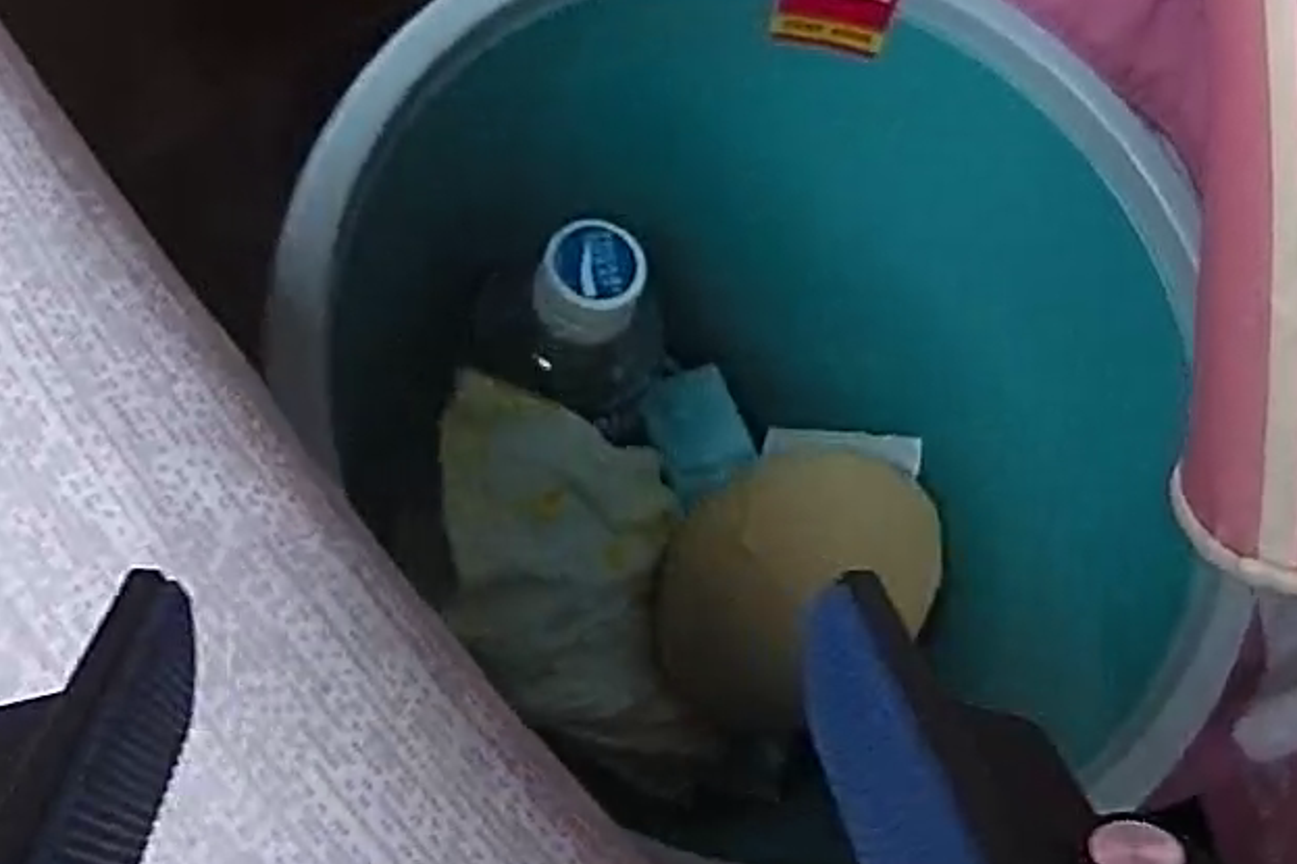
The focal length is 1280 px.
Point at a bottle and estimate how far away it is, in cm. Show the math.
Location: (579, 334)
Endpoints: (506, 274), (660, 357)
Size in the image = √((660 - 506)² + (357 - 274)²) = 175 px
Actual size ≈ 5.2 cm
Distance from the camera = focal length · actual size / size in the image = 1280 · 5.2 / 175 = 38.0 cm
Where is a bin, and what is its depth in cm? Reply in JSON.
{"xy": [937, 240], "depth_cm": 35.8}
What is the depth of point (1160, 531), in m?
0.284
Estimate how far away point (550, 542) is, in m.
0.318
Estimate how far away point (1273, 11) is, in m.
0.135
